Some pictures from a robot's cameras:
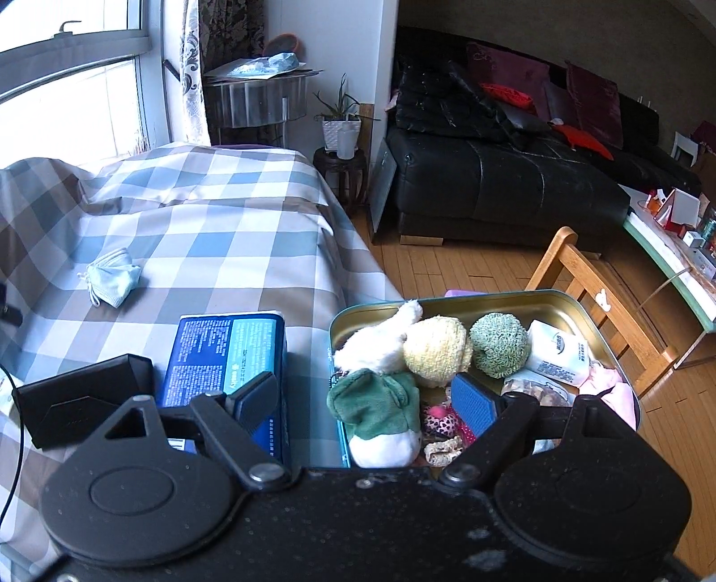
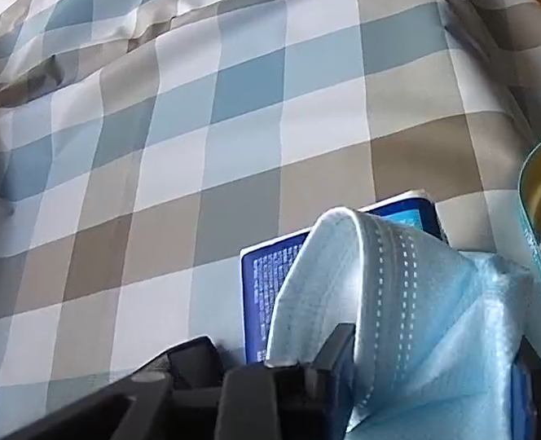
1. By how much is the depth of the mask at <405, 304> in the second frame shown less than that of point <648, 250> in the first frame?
821mm
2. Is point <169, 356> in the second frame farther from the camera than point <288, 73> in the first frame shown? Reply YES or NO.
NO
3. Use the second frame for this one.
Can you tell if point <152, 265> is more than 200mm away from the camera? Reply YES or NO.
YES
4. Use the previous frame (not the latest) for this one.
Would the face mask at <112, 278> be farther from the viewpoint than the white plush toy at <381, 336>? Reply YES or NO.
YES
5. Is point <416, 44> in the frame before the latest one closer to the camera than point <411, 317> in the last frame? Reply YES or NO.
NO
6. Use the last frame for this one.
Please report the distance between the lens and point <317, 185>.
375mm
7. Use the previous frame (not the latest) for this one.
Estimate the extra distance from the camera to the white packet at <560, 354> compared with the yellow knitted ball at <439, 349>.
51mm
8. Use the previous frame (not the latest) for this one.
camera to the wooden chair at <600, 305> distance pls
321mm
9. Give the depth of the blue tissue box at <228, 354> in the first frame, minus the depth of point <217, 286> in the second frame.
-134mm
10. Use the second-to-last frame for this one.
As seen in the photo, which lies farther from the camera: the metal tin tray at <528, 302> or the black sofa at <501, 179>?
the black sofa
